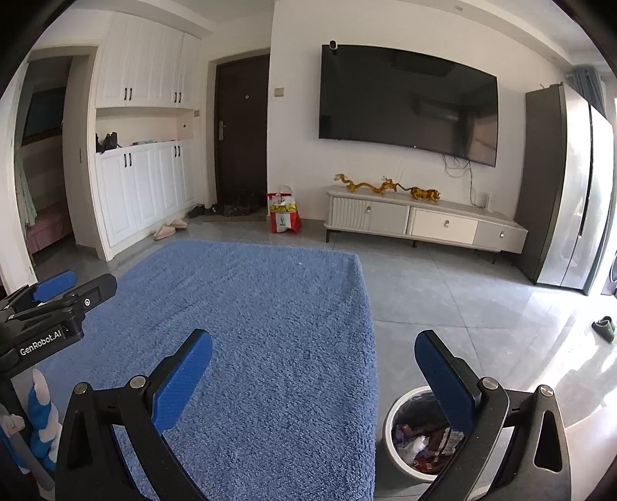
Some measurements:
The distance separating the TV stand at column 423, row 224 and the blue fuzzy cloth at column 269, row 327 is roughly 163.3 centimetres.
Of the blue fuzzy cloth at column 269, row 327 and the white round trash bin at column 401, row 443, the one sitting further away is the white round trash bin.
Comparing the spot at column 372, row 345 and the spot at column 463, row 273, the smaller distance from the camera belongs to the spot at column 372, row 345.
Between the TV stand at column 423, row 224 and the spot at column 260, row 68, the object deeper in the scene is the spot at column 260, row 68.
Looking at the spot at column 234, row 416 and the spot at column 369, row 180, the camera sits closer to the spot at column 234, row 416.
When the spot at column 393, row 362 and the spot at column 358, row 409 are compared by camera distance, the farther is the spot at column 393, row 362.
